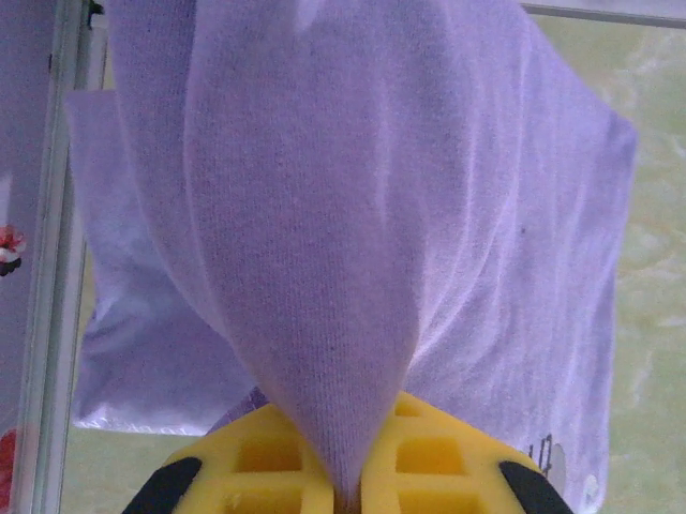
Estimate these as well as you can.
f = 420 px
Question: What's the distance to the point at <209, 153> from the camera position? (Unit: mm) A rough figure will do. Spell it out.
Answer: sixty-nine millimetres

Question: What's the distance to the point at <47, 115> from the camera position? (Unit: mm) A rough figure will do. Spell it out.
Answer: three hundred twenty-one millimetres

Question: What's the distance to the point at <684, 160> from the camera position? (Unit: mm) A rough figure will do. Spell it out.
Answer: two hundred ninety-four millimetres

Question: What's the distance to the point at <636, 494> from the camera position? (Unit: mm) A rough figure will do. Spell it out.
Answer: two hundred ninety-two millimetres

